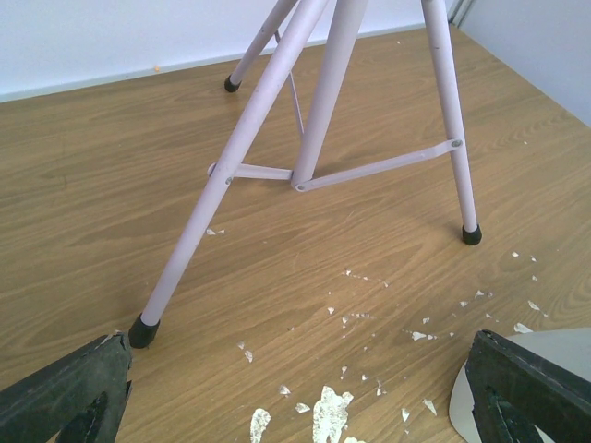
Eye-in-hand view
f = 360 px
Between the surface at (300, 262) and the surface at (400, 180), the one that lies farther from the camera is the surface at (400, 180).
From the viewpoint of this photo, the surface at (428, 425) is 29.0 cm away.
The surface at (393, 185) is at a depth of 43.6 cm.
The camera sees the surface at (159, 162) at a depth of 39.3 cm.
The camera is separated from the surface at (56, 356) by 27.1 cm.
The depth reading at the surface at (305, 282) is 34.3 cm.
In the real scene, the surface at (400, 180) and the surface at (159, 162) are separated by 28.2 cm, point to point.
